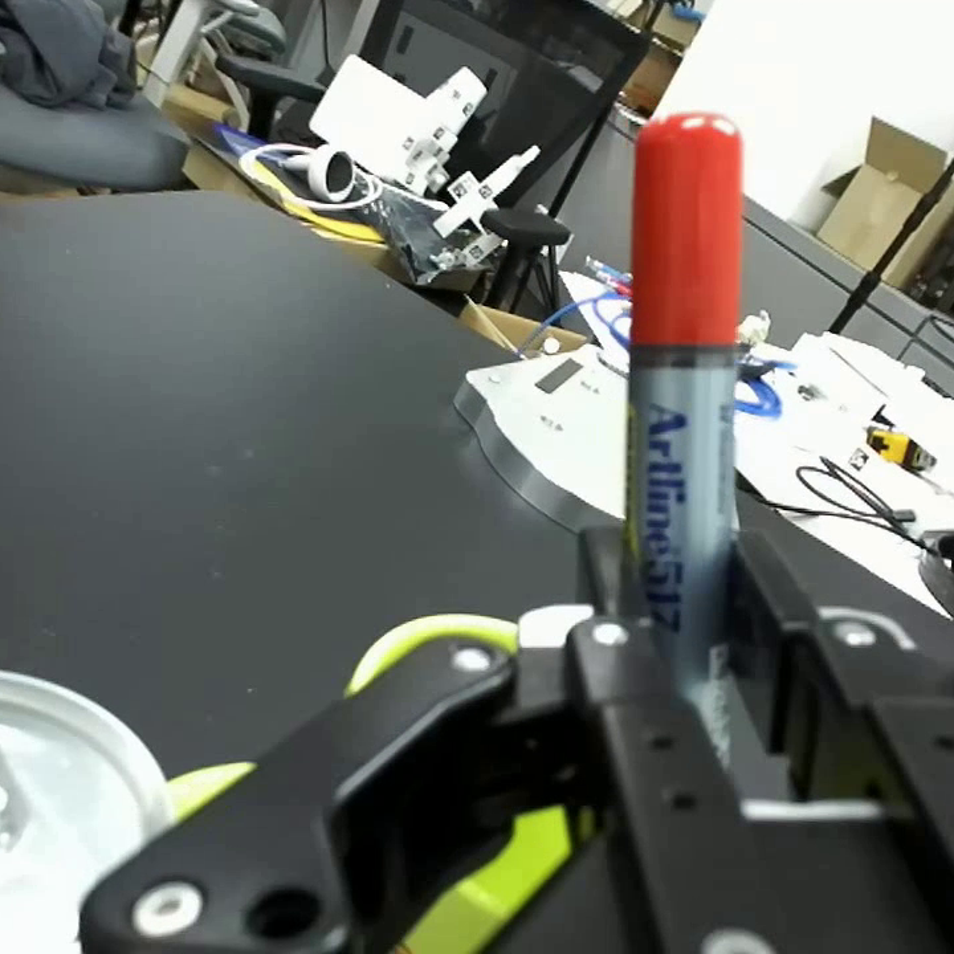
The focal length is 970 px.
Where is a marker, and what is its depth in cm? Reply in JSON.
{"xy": [687, 220], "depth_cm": 14.9}
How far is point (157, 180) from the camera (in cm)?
164.2
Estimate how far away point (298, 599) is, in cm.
35.9
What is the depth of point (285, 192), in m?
1.544
